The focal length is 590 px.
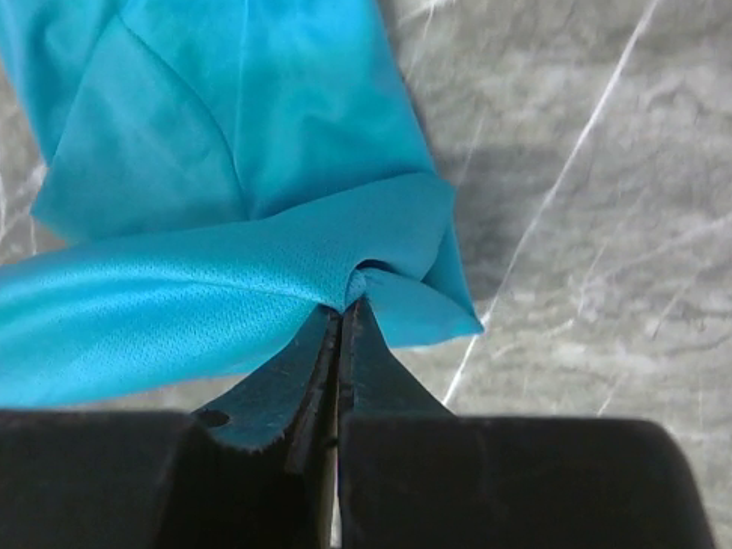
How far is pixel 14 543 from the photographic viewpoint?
31mm

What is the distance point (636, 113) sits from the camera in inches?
9.52

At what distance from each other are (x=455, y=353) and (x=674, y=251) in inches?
4.63

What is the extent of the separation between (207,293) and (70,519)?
0.132 meters

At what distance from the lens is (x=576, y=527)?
0.101ft

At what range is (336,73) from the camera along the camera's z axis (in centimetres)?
25.0

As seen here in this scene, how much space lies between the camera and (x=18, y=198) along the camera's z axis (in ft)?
1.108

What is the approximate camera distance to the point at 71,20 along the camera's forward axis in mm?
269

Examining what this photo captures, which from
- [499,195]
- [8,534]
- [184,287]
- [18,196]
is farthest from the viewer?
[18,196]

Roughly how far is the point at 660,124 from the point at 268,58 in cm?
16.9

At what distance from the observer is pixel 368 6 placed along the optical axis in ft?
0.769

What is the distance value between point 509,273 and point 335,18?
0.143m

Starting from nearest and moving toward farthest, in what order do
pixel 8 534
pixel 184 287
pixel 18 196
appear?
pixel 8 534 → pixel 184 287 → pixel 18 196

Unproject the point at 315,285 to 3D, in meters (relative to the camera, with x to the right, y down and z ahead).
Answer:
(-0.012, 0.003, 0.143)

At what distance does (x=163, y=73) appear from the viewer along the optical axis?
0.886ft

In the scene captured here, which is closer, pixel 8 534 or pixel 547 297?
pixel 8 534

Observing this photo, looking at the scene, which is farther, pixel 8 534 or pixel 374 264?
pixel 374 264

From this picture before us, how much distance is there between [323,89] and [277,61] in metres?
0.024

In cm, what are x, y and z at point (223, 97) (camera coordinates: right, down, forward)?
(-6.6, -8.2, 26.9)

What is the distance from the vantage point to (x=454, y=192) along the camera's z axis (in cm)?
26.4

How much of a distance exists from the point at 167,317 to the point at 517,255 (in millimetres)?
174

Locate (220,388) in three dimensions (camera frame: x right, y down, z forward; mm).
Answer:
(-90, 70, 370)

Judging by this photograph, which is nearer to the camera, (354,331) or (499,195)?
(354,331)
